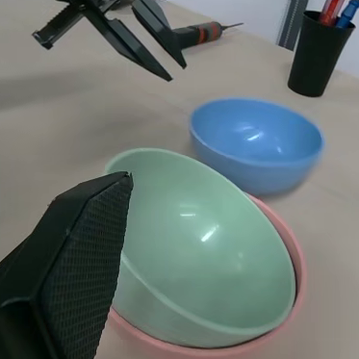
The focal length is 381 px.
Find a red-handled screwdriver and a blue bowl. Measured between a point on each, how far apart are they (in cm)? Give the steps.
Red-handled screwdriver: at (204, 31), depth ~ 70.4 cm
Blue bowl: at (257, 145), depth ~ 42.0 cm
Difference in the image plane ~ 22.0 cm
Depth difference = 70.4 - 42.0 = 28.4 cm
Distance = sqrt(difference in the image plane**2 + depth difference**2) = sqrt(22.0**2 + 28.4**2) = 35.9 cm
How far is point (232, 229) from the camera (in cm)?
29.1
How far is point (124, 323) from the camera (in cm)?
18.9
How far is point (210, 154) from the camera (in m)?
0.331
